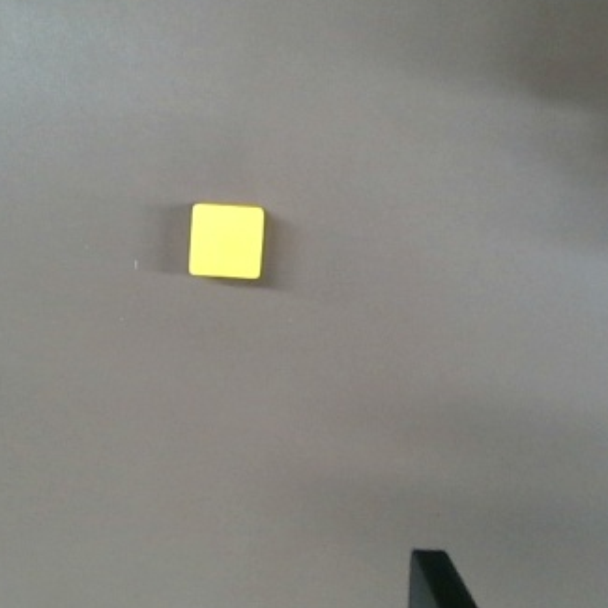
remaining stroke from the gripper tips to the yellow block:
35.1 centimeters.
